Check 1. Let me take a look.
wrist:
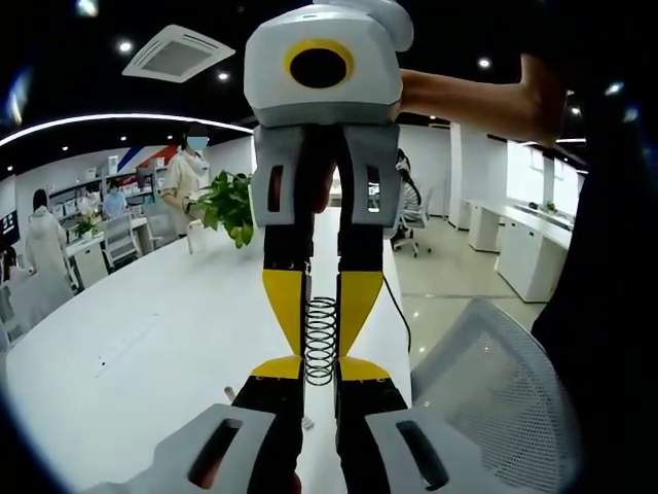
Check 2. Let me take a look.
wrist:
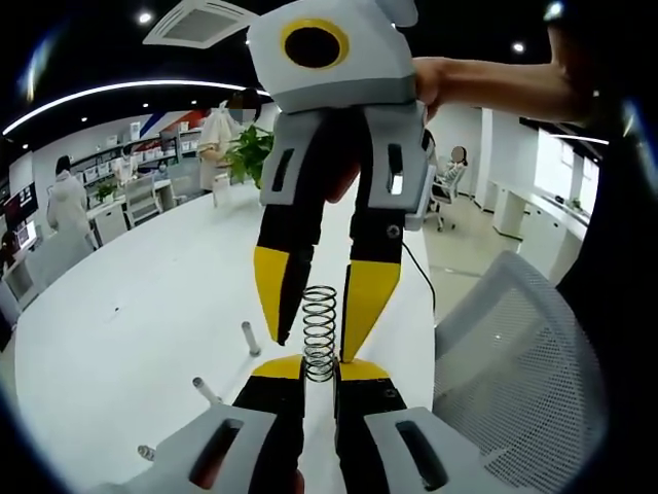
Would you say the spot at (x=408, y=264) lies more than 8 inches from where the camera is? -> yes
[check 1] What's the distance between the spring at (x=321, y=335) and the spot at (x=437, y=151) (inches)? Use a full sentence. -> A string stretched from the spring at (x=321, y=335) to the spot at (x=437, y=151) would measure 231.5 inches.
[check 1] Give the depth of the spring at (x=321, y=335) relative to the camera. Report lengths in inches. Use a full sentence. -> Measured from the camera, the spring at (x=321, y=335) is 4.3 inches away.
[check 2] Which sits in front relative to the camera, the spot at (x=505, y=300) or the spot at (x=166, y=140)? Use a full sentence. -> Looking at the spot at (x=505, y=300) and the spot at (x=166, y=140), what sits nearer the lens is the spot at (x=505, y=300).
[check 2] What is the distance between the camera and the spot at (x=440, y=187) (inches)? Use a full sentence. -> The spot at (x=440, y=187) appears at a camera distance of 93.0 inches.
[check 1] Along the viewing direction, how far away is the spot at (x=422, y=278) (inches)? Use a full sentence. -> The spot at (x=422, y=278) lies at roughly 88.1 inches from the camera.
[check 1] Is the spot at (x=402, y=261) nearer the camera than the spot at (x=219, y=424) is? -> no
